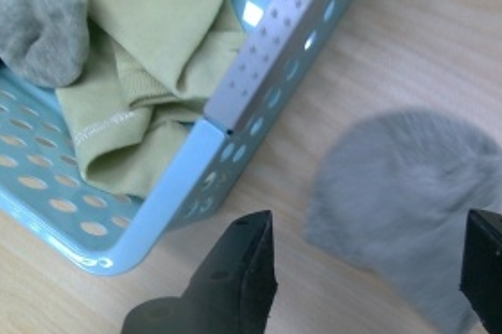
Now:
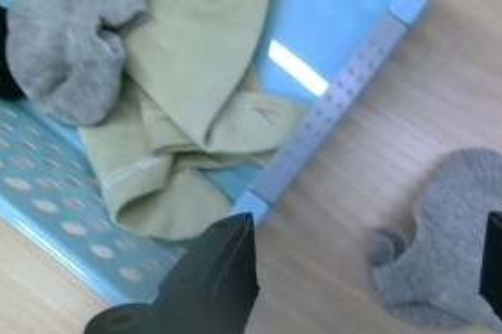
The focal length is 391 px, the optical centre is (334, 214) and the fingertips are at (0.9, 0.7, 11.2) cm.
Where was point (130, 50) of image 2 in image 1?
out of view
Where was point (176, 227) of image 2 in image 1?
[154, 183]
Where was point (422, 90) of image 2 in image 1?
[422, 11]
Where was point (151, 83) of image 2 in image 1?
[122, 32]
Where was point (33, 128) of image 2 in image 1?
[10, 93]
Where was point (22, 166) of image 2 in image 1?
out of view
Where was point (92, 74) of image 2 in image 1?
[60, 27]
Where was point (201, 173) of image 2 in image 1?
[183, 127]
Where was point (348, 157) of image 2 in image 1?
[343, 97]
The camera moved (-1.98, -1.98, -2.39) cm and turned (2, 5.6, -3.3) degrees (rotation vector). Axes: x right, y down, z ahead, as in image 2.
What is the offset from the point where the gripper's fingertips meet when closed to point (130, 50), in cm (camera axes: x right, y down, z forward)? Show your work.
Same point in image 1: out of view, so can't triangulate
Depth by eye ≈ 21.0 cm
Right of the camera ≈ -11.1 cm
Down from the camera ≈ -8.9 cm
Offset = (right, down, depth) - fingertips = (-11.1, -8.9, 21.0) - (0.9, 0.7, 11.2) = (-12.0, -9.6, 9.8) cm
If I closed now, would that point be between the fingertips? no
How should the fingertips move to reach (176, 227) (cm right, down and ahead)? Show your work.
Same point in image 1: (154, 183)
Lens distortion: small
With the camera's turn undone = (154, 183) rotated by (-2, -5.6, 3.3) degrees = (108, 184)
Disparity in x = 108 - 176 = -68 px
Pixels from centre = 108 - 334 = -226 px
Depth = (focal length × move right - pixels from centre × move ahead) / disparity = (391 × (-1.98) - (-226) × (-2.39)) / (-68) = (-774.18 - 540.14) / (-68) = -1314.32 / (-68) = 19.3 cm
Right of the camera = (x - centre x) × depth / focal length = (176 - 334) × 19.3 / 391 = -7.8 cm
Down from the camera = (y - centre y) × depth / focal length = (227 - 214) × 19.3 / 391 = 0.6 cm
Offset = (right, down, depth) - fingertips = (-7.8, 0.6, 19.3) - (0.9, 0.7, 11.2) = (-8.7, -0.1, 8.1) cm
If I closed now, would that point be between the fingertips? no
